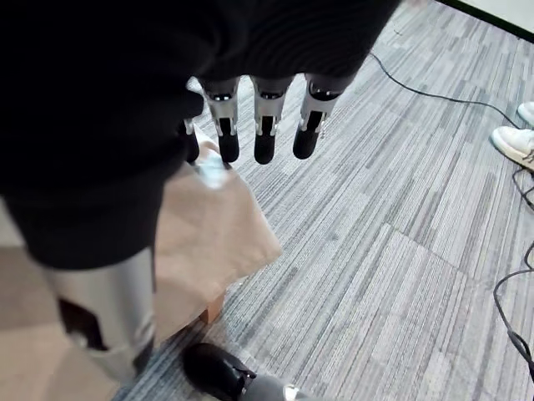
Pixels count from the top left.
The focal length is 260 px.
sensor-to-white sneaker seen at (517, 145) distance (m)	0.053
